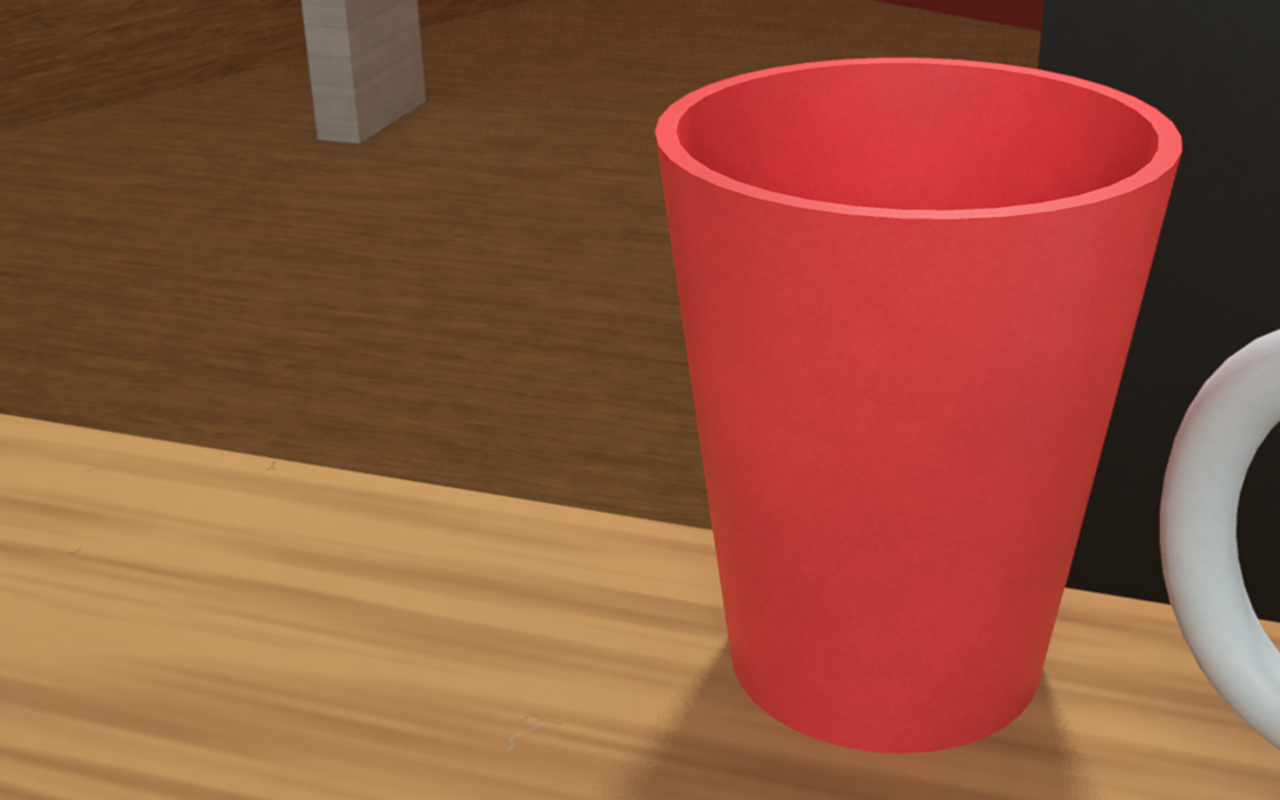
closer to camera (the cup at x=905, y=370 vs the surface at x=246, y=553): the cup at x=905, y=370
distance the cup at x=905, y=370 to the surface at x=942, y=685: 5.7 cm
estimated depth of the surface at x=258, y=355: 235.3 cm
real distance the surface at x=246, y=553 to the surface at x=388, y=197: 269.0 cm
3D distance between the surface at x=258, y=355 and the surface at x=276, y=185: 74.8 cm
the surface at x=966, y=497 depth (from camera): 22.3 cm
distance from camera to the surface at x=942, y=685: 24.3 cm
